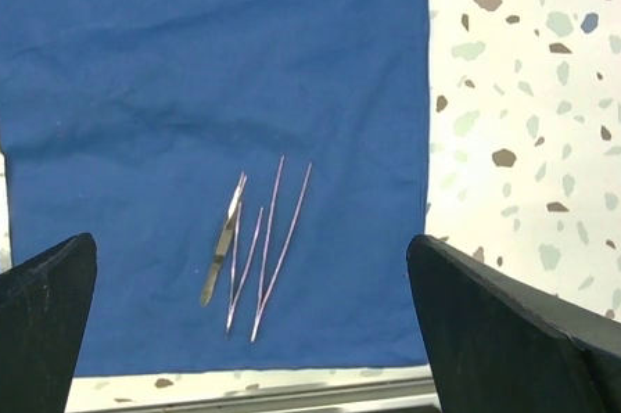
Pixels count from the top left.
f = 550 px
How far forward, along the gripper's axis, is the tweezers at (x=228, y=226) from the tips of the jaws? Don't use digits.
Fourteen centimetres.
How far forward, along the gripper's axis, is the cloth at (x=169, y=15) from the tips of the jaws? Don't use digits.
Twenty-four centimetres.
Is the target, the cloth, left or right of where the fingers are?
Left.
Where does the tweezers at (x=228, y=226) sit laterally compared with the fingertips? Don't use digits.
Left by two centimetres.
